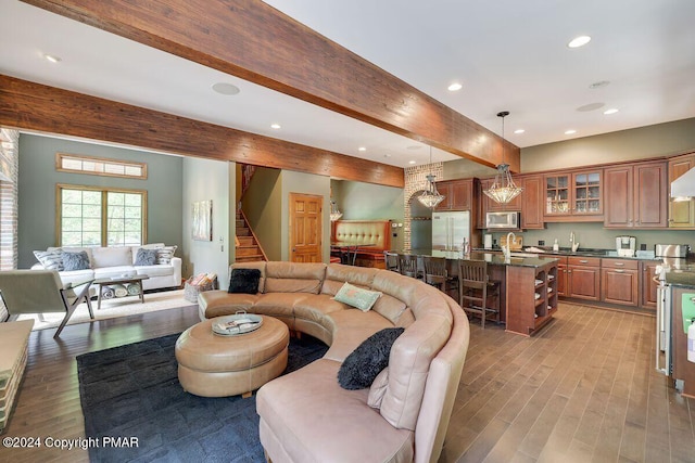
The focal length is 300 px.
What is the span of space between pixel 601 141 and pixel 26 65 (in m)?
8.47

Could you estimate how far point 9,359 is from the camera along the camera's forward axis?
2.29 meters

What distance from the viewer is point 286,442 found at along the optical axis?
1.49 meters

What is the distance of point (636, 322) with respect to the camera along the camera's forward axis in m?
4.53

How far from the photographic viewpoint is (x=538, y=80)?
3.52 metres

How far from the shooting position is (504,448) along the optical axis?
1.97m

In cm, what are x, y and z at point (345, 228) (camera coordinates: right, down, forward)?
(-6, -11, 1067)

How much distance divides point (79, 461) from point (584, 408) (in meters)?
3.60

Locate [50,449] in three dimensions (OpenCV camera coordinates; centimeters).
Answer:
(-193, 142, 197)

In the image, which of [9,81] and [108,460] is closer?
[108,460]

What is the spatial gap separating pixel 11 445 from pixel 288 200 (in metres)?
4.83

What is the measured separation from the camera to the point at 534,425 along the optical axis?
7.23 ft

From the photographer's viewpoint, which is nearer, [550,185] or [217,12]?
[217,12]

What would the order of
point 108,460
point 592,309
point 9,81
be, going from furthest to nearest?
point 592,309, point 9,81, point 108,460

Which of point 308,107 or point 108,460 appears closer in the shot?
point 108,460

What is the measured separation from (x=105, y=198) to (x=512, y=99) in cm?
856

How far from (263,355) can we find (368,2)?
293 cm

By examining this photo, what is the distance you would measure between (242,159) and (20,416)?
13.6 feet

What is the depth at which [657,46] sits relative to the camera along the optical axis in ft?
9.30

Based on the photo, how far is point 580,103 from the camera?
4.17 metres

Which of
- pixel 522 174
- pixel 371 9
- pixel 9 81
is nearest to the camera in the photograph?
pixel 371 9

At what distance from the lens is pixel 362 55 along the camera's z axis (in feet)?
9.87

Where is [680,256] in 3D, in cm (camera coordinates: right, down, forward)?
(535, 40, 487)
